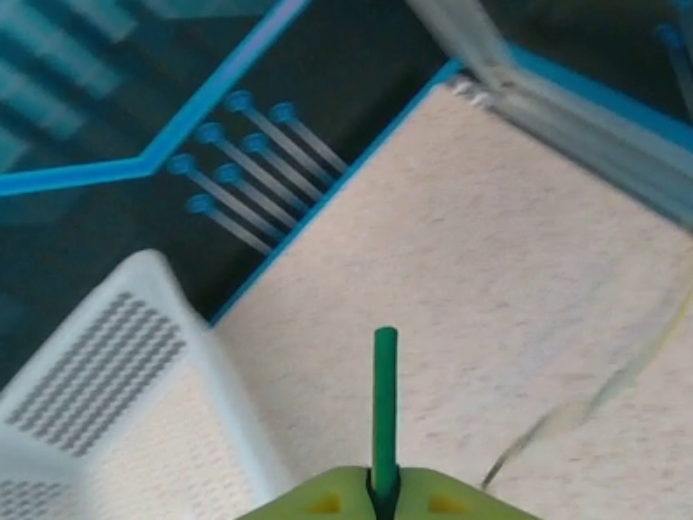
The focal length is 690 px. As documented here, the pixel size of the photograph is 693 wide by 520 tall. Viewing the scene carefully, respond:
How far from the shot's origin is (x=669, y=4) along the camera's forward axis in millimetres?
367

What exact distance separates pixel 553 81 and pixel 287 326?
313 millimetres

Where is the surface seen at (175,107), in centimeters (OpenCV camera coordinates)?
(-14.0, -12.5, 56.7)

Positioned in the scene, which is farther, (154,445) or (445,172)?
(154,445)

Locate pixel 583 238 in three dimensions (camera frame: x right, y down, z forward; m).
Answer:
(0.164, -0.015, 0.467)

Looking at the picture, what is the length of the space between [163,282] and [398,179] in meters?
0.218

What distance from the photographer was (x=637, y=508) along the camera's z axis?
368 mm

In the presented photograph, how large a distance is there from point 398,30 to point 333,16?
0.067 metres

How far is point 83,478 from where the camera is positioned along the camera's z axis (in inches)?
26.02

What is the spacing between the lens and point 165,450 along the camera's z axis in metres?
0.615

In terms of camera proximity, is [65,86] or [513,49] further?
[513,49]

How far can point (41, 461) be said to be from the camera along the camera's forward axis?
64.9cm

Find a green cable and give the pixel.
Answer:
(384,403)

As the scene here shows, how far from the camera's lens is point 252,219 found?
657 millimetres

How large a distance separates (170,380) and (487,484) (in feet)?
1.118

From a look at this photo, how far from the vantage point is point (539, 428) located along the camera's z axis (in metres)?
0.424

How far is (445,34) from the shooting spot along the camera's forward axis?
625mm

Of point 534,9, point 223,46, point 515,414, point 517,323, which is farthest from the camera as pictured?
point 223,46
